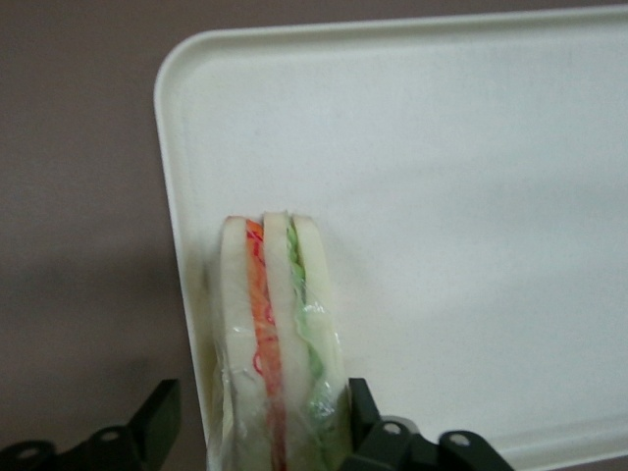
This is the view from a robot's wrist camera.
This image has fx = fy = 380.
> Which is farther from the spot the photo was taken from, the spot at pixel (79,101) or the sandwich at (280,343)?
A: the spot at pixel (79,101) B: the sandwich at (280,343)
A
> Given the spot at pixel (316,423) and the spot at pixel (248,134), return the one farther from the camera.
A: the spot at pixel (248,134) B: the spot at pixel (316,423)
A
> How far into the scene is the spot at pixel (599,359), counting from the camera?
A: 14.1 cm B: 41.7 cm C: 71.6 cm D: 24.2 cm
D
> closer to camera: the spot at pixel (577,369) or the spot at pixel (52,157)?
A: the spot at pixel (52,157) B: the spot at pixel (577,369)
A
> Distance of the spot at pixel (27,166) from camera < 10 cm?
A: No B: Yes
A
